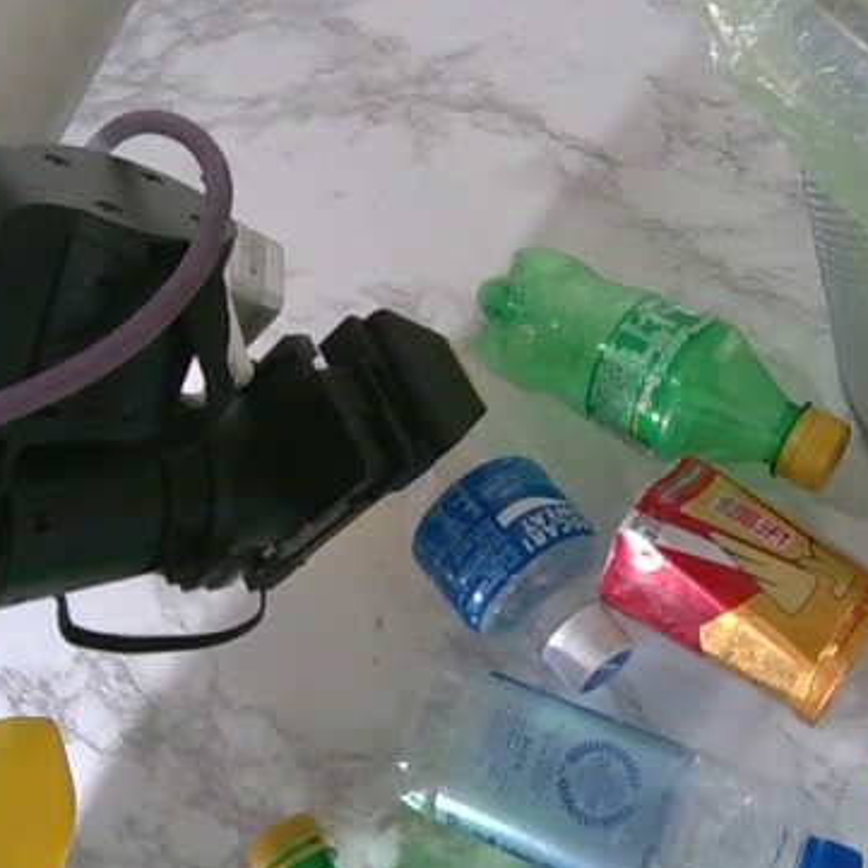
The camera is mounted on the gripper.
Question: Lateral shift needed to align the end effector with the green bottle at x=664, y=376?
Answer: Right: 0.071 meters

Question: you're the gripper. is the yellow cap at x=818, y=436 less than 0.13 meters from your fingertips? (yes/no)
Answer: No

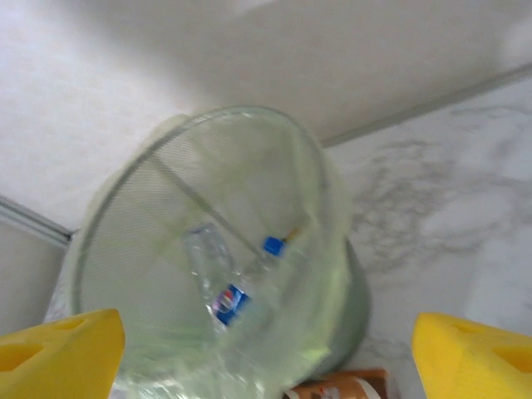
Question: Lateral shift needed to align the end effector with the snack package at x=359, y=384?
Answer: Right: 0.100 meters

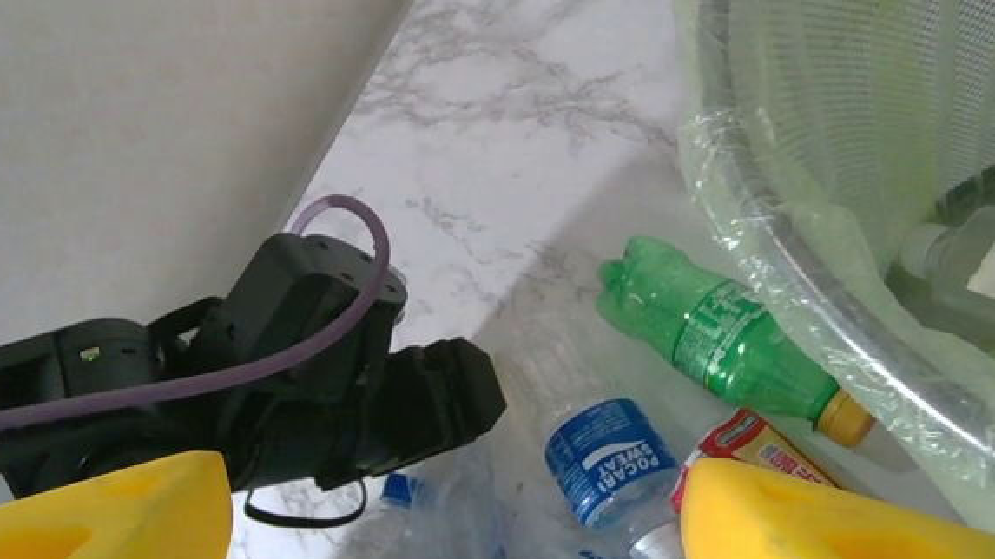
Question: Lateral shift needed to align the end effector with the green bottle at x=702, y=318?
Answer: Right: 0.131 meters

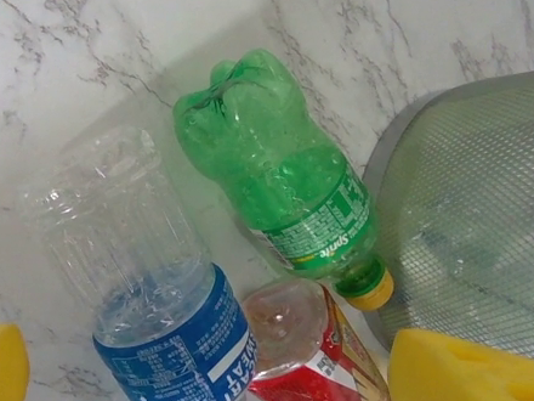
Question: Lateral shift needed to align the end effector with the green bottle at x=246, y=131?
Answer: Right: 0.015 meters

